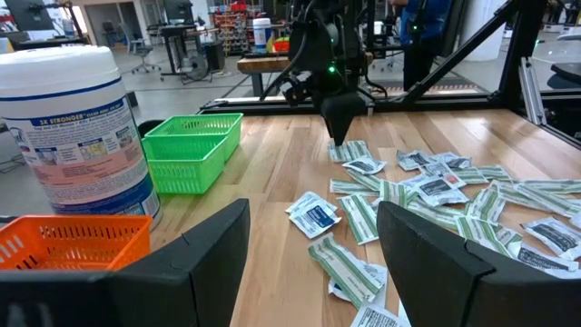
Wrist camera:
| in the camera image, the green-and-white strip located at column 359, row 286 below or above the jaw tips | below |
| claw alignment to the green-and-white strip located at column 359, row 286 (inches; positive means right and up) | 2.1, -5.7 |
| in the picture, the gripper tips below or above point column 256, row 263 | above |
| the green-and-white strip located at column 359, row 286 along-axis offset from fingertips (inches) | 4.9 |
